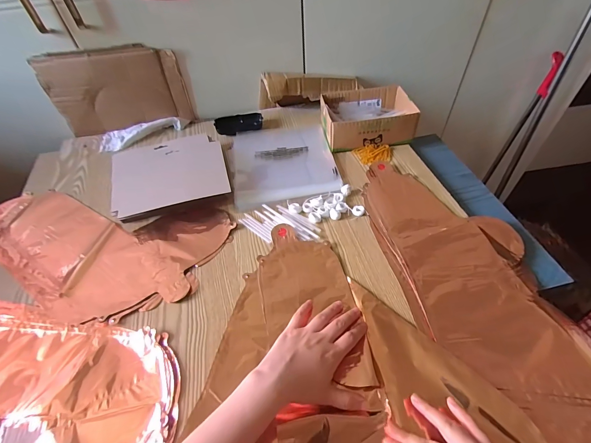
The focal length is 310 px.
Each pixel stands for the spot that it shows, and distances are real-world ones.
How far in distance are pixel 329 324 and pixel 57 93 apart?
30.11 inches

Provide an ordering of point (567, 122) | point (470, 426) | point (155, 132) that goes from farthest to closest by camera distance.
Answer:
point (567, 122) > point (155, 132) > point (470, 426)

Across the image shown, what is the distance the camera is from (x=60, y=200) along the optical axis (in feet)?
2.036

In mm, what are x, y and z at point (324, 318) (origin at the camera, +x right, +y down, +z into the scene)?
(38, 126, 398)

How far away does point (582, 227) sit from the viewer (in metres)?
1.870

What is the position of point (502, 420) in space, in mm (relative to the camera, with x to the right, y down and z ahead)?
(226, 217, 334)

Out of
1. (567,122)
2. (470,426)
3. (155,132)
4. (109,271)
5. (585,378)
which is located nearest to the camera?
(470,426)

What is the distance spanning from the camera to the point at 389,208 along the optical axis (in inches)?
21.33

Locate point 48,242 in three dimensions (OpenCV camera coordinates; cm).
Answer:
(-44.3, 3.8, 55.1)

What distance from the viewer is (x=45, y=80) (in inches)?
26.01

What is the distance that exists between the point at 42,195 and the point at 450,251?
2.599 ft

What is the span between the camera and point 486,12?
763 mm

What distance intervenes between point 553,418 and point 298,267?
0.343m

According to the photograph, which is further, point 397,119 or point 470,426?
point 397,119

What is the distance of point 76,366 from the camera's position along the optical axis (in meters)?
0.402

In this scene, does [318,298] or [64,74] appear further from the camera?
[64,74]

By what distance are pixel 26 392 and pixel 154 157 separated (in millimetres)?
424

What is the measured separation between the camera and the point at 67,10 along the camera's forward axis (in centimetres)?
58.1

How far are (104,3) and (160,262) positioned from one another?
52.6 centimetres

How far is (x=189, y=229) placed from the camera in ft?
1.787

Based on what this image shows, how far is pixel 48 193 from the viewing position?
0.639 metres

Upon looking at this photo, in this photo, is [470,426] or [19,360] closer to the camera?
[470,426]

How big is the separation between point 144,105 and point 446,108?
855 millimetres
